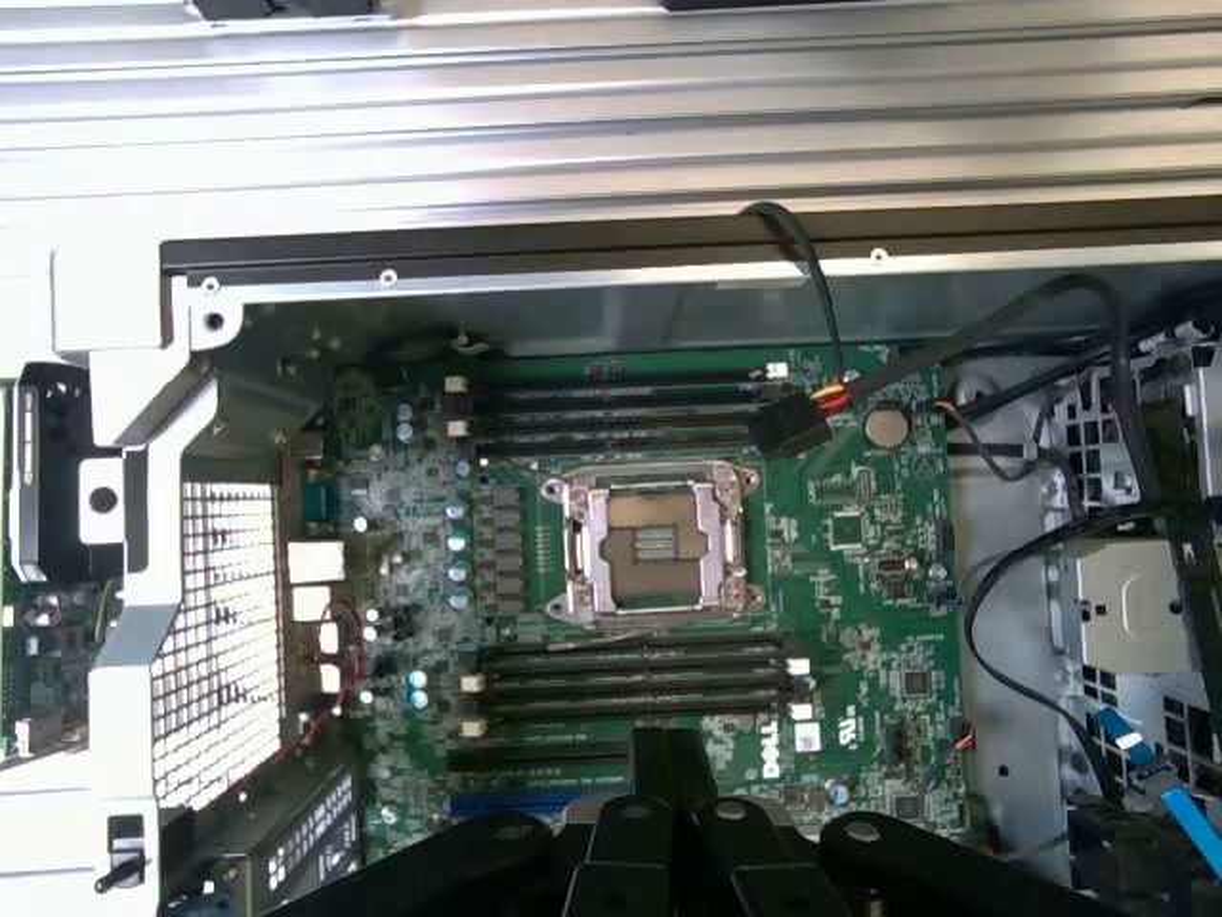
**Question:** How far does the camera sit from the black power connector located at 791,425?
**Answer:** about 0.223 m

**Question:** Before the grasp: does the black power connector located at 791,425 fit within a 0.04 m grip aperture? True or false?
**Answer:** true

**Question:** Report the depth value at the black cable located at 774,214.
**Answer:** about 0.207 m

